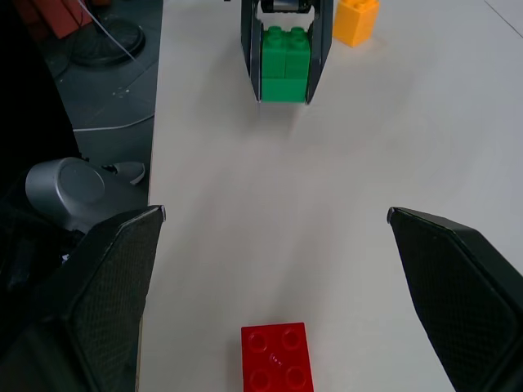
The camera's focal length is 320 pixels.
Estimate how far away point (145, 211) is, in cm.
8.9
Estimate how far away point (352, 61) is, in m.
0.322
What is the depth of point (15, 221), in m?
0.299
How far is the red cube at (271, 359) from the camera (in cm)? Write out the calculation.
Physical span ≈ 3.0 cm
Edge pixels: (242, 361), (308, 357)
Span in pixels = sqrt((308 - 242)^2 + (361 - 357)^2) = 66 px
Depth = focal length * physical span / span in pixels = 320 * 3.0 / 66 = 14.5 cm
